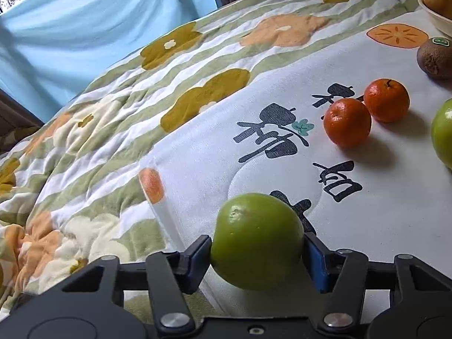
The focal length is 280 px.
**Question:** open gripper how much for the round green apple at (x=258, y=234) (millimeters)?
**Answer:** I'd say 44mm.

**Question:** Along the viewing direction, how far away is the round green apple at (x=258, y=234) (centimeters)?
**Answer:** Estimated at 12.5cm.

